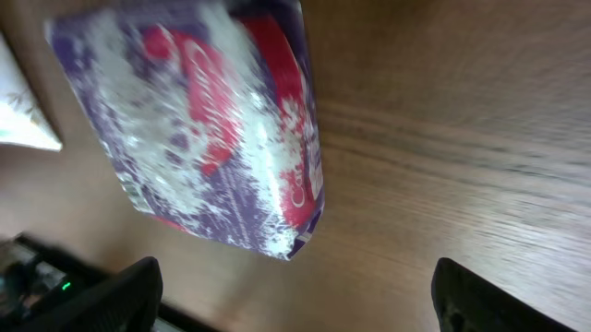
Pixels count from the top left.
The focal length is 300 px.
Is the camera closer to the surface at (27, 195) than to the surface at (287, 262)? (Y/N)
N

How long would a straight line from the surface at (318, 57) to the surface at (66, 232) be, in centimetres? Roughly is fine. Answer in a sentence.
I'd say 49 cm.

how far away is the surface at (65, 224) from the camera in this shot
Answer in centimetres. Roughly is fine. Tell me briefly.
Roughly 44 cm.

